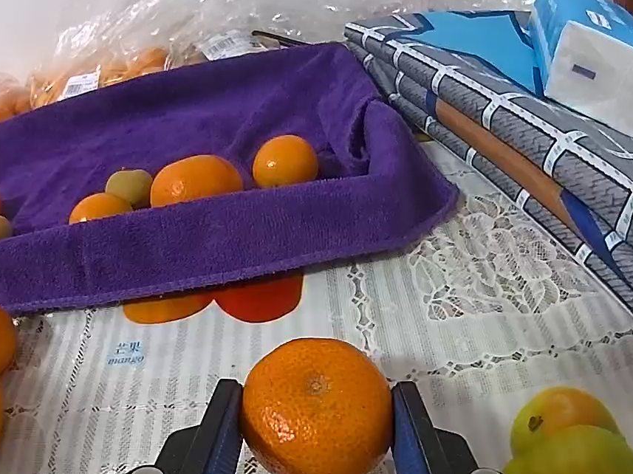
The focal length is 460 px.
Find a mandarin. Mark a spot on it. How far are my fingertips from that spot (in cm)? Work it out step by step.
Where the fingertips would meet: pixel (320, 403), depth ≈ 12.9 cm
Mandarin: pixel (317, 419), depth ≈ 10.1 cm
Ahead = object depth - fingertip depth = 10.1 - 12.9 = -2.8 cm
Right of the fingertips ≈ -0.1 cm
Down from the fingertips ≈ -0.4 cm
Straight-line distance = sqrt(ahead^2 + right^2 + down^2) = sqrt((-2.8)^2 + (-0.1)^2 + (-0.4)^2) = 2.8 cm
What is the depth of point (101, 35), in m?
0.401
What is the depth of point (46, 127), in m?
0.329
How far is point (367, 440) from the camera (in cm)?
10.1
